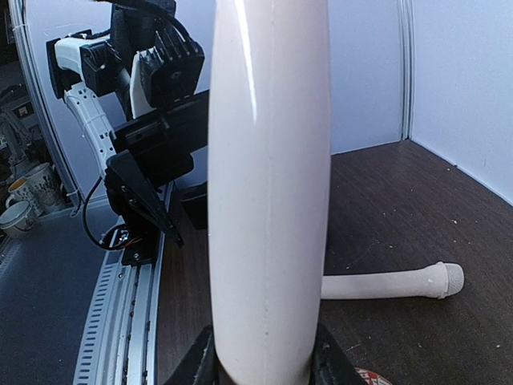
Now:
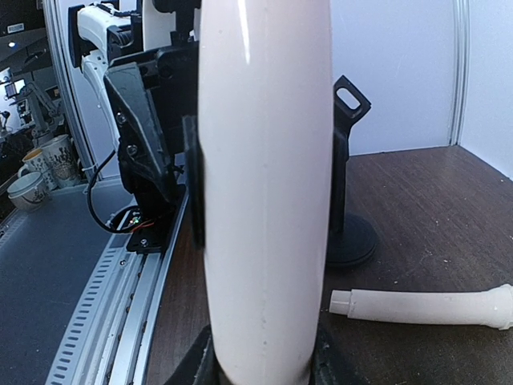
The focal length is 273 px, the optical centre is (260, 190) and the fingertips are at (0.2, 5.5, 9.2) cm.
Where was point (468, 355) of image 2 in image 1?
[412, 321]
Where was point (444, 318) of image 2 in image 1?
[387, 293]
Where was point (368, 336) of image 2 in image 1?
[326, 312]
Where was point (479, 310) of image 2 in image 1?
[417, 284]
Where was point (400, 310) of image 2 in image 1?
[351, 289]
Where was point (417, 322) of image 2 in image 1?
[365, 297]
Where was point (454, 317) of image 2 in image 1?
[395, 291]
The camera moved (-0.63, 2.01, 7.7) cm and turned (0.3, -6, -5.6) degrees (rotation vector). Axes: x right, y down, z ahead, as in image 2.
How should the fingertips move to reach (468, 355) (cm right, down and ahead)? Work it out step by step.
In image 1: (412, 321)
Lens distortion: too large to triangulate
Depth ≈ 18.1 cm
Right of the camera ≈ 20.9 cm
Down from the camera ≈ 16.6 cm
From the fingertips = (right, down, depth) - fingertips = (20.9, 16.6, 18.1) - (0.2, 5.5, 9.2) = (20.7, 11.1, 8.9) cm
Is that point where the fingertips would close? no
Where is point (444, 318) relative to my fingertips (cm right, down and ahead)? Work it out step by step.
In image 1: (387, 293)
Lens distortion: too large to triangulate
Depth ≈ 20.7 cm
Right of the camera ≈ 18.3 cm
Down from the camera ≈ 12.8 cm
From the fingertips = (right, down, depth) - fingertips = (18.3, 12.8, 20.7) - (0.2, 5.5, 9.2) = (18.1, 7.3, 11.5) cm
Is that point where the fingertips would close? no
